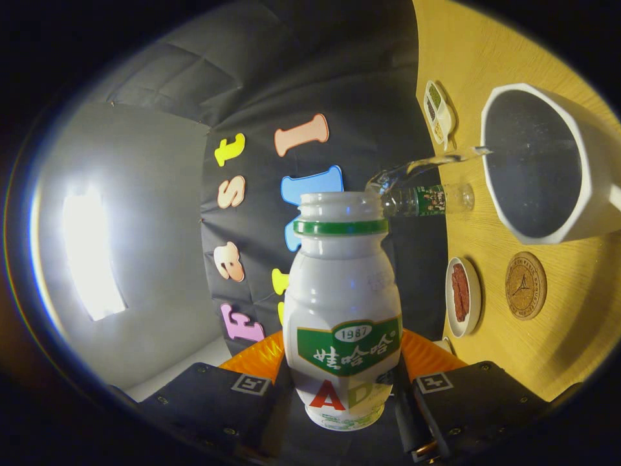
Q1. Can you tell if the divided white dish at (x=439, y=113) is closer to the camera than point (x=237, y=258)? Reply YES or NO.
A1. YES

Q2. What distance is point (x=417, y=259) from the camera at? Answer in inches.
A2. 26.2 in

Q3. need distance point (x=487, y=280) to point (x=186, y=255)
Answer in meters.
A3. 1.477 m

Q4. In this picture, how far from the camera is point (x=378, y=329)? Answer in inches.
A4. 2.8 in

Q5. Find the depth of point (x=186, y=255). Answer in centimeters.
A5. 122.4 cm

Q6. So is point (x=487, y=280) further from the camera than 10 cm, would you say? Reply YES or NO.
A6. YES

